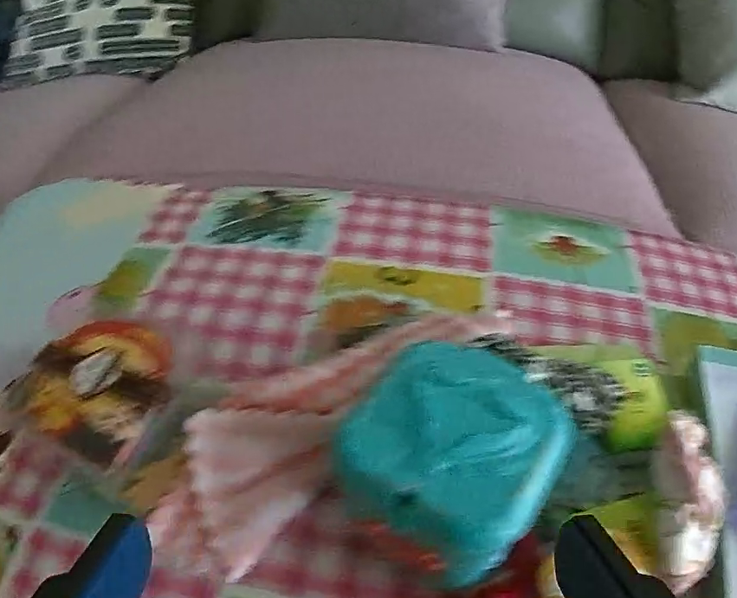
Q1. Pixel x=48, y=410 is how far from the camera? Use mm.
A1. 232 mm

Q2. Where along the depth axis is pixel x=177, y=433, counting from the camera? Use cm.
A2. 28.6 cm

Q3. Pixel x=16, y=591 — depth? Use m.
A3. 0.209 m

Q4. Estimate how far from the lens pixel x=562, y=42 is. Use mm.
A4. 851 mm

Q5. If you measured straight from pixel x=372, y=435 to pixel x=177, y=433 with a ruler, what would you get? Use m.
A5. 0.148 m

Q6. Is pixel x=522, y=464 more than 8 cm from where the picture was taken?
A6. Yes

